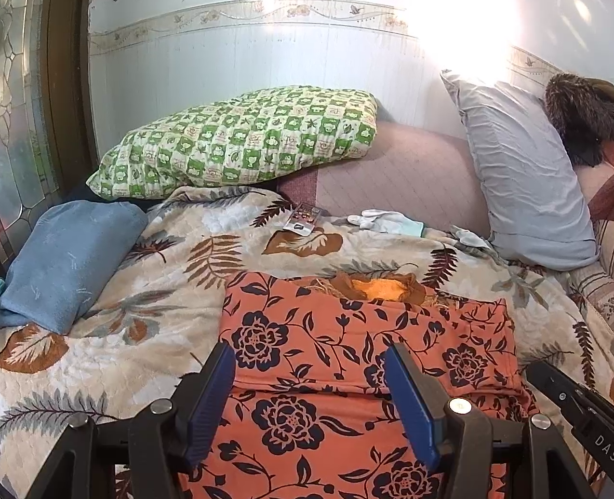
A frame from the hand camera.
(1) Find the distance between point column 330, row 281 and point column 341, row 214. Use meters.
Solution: 0.260 meters.
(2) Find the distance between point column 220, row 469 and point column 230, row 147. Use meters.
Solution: 0.566 meters.
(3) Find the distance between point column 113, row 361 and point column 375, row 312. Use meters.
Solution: 0.377 meters.
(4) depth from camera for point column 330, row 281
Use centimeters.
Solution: 48.0 centimeters.
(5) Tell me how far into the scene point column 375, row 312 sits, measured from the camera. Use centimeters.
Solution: 41.7 centimeters.
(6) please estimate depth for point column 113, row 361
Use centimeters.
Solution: 30.8 centimeters.
